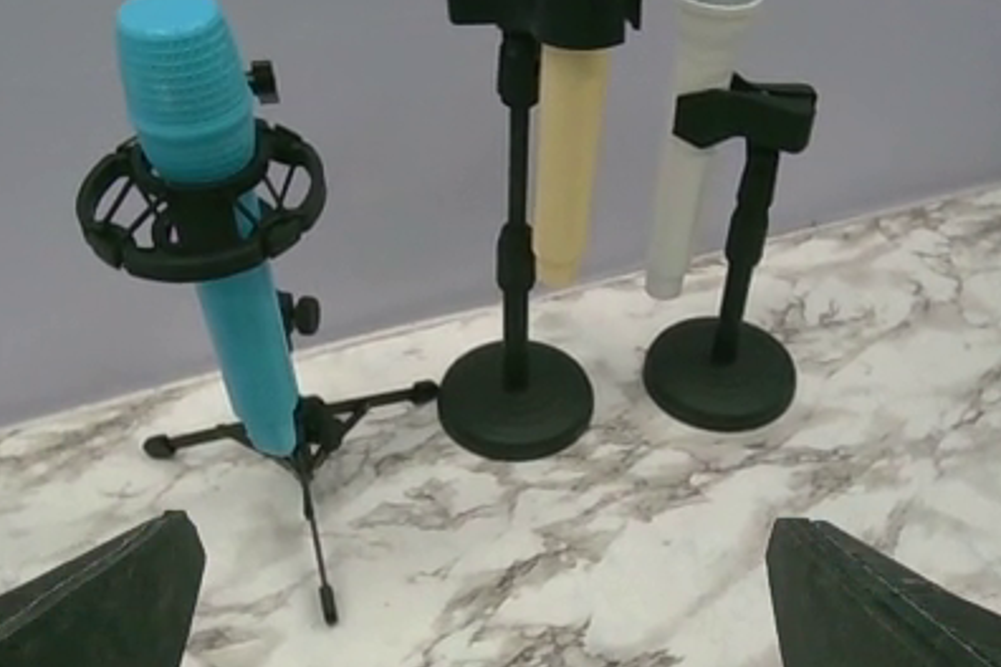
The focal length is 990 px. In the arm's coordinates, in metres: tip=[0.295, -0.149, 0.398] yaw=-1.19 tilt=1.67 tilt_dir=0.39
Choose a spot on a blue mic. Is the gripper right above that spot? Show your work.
Blue mic: pixel (185, 87)
Going straight down, the gripper lands: below the image
Gap right in the image ≈ -0.116 m
Gap up in the image ≈ 0.237 m
Image right, in the arm's axes = (cos(yaw), sin(yaw)) = (cos(-1.19), sin(-1.19)) = (0.372, -0.928)
Image up, in the arm's axes = (-sin(yaw), cos(yaw)) = (0.928, 0.372)
Move = gap right × image right + gap up × image up = -0.116 × (0.372, -0.928) + 0.237 × (0.928, 0.372) = (0.177, 0.196) m
Target = tip + move = (0.295, -0.149) + (0.177, 0.196) = (0.472, 0.047) m
Length of the move = √(0.177² + 0.196²) = 0.264 m
Lined up (within 0.02 m)? 0.264 ≥ 0.02, so no
